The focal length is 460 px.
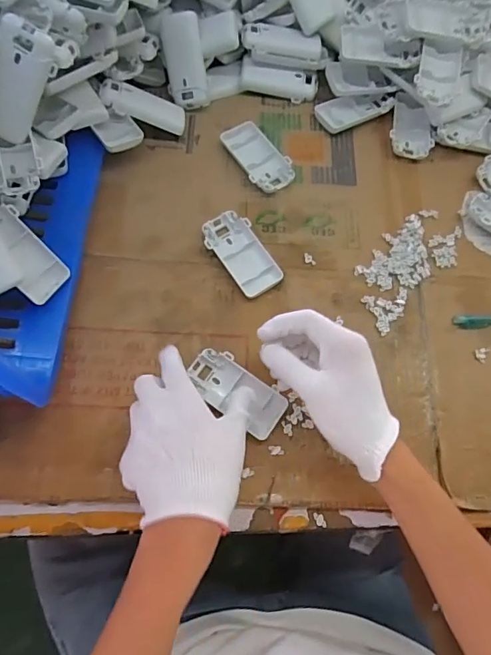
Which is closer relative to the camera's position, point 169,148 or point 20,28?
point 20,28

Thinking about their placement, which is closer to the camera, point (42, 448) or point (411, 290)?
point (42, 448)

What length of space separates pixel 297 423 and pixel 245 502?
0.084 m

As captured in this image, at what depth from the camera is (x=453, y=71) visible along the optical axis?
0.508m

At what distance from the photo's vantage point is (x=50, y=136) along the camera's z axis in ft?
1.475

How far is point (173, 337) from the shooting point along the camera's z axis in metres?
0.458

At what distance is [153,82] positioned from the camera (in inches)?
21.53

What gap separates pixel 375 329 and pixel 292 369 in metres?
0.129

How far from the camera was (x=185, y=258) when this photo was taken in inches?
19.00

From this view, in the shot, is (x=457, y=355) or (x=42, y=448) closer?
(x=42, y=448)

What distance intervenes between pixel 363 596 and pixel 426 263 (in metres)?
0.381

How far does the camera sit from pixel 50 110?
1.541ft

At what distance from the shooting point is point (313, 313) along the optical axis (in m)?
0.385

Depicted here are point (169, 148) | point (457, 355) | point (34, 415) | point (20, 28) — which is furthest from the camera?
point (169, 148)

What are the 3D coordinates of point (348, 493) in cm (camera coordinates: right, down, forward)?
(9.4, 15.1, 42.1)

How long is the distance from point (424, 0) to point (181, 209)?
35.8 cm

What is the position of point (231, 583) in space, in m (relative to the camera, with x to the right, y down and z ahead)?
(-0.017, 0.307, 0.557)

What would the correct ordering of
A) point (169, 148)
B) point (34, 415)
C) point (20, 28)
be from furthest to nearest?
point (169, 148) > point (34, 415) > point (20, 28)

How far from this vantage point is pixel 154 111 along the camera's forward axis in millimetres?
511

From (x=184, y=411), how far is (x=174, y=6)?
18.50 inches

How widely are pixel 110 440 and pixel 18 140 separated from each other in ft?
0.917

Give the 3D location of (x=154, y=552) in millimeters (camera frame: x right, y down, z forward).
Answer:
(-64, 158, 327)

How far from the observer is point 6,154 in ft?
1.343
